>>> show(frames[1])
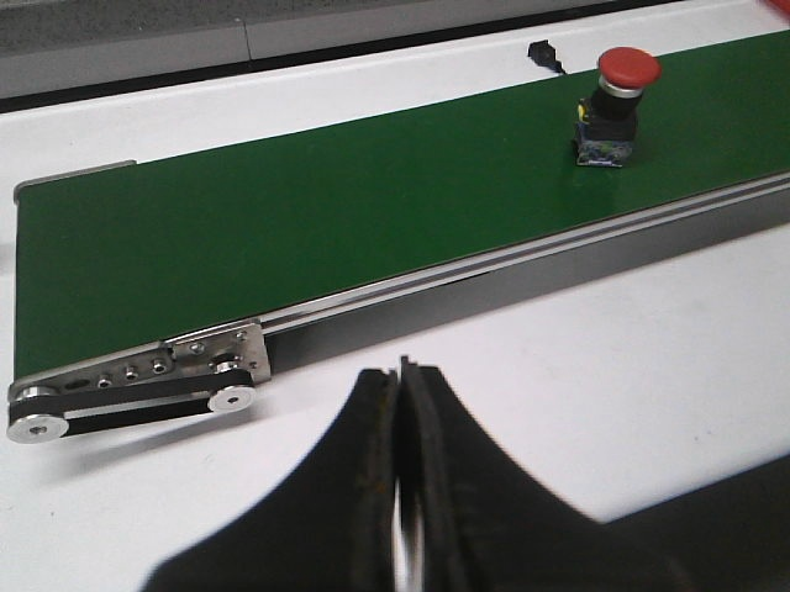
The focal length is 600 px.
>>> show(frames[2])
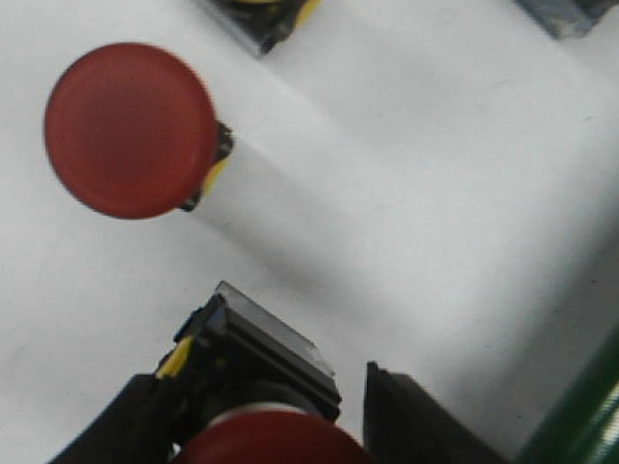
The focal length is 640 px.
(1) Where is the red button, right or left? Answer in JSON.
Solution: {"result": "left"}
